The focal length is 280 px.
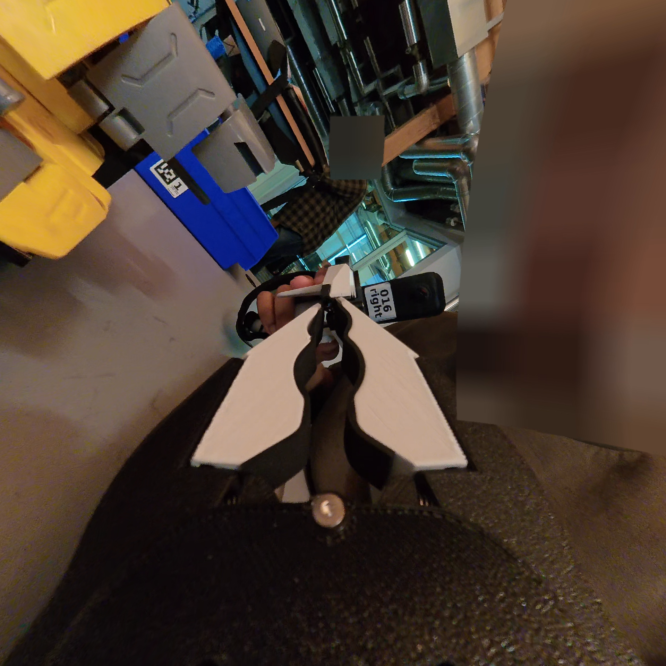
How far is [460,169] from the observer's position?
2490 millimetres

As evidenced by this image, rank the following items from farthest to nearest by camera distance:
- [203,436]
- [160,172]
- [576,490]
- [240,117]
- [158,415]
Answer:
[160,172] > [576,490] > [158,415] > [240,117] > [203,436]

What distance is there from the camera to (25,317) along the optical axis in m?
0.117

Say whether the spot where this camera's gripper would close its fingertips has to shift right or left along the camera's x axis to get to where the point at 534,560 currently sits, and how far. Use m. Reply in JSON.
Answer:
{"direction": "right", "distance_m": 0.035}

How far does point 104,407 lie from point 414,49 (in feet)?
10.835

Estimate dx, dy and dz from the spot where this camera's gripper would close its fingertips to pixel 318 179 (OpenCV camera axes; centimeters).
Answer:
(-8.3, -85.0, 142.1)

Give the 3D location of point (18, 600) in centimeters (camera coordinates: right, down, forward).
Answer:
(-8.1, 6.9, 7.2)

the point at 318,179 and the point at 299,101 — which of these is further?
the point at 318,179

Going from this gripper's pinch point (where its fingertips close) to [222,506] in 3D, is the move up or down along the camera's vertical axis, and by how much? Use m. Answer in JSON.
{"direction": "down", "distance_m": 0.049}

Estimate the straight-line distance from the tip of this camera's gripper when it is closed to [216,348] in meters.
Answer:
0.152

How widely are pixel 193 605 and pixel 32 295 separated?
15.4cm

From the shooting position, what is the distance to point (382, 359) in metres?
0.095

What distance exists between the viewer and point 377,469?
70mm

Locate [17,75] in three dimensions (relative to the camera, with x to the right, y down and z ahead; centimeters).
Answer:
(-8.2, -6.7, 7.2)

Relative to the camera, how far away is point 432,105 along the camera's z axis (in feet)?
8.566

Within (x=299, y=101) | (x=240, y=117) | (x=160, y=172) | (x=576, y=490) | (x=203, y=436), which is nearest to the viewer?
(x=203, y=436)

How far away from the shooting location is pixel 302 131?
4.744ft

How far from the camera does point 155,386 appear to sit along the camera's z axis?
160mm

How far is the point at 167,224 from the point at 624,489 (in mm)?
494

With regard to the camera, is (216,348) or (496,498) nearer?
(496,498)

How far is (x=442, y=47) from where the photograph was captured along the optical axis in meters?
2.084

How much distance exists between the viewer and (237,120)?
10.9cm

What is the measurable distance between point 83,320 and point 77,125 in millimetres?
96

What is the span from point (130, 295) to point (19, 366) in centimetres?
9.8

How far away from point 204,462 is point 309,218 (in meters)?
2.026

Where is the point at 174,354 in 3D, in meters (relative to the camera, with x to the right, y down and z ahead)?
(-0.110, 0.015, 0.194)
